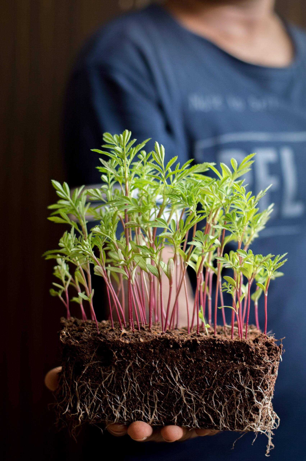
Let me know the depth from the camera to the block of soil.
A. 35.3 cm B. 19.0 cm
A
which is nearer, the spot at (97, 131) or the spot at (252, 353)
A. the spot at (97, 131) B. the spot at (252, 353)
B
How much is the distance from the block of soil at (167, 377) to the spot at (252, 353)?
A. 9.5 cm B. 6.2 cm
B
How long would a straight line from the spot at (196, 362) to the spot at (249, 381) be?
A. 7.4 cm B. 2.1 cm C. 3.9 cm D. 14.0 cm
C
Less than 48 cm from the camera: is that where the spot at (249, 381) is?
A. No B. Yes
B
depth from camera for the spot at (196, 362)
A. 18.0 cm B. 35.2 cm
B
